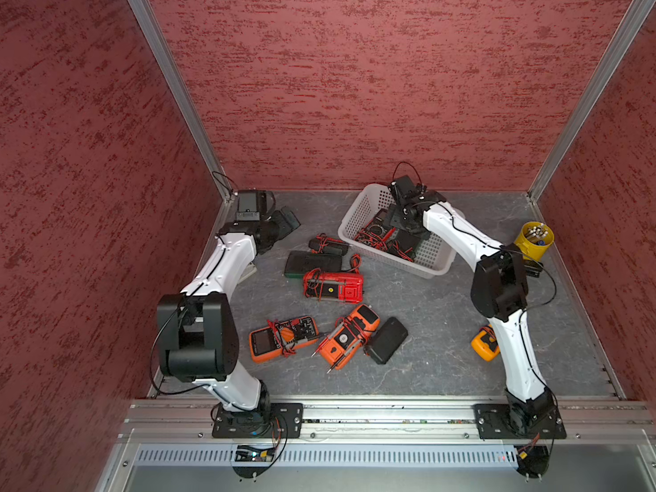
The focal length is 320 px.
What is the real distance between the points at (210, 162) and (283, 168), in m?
0.245
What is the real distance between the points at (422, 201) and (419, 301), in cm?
36.1
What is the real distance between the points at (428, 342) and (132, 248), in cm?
78.3
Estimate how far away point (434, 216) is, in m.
0.698
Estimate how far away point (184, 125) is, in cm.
99.7
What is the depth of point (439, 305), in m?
0.948
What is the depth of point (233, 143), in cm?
110.5
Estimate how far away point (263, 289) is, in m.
0.976
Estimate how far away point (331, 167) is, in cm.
118.3
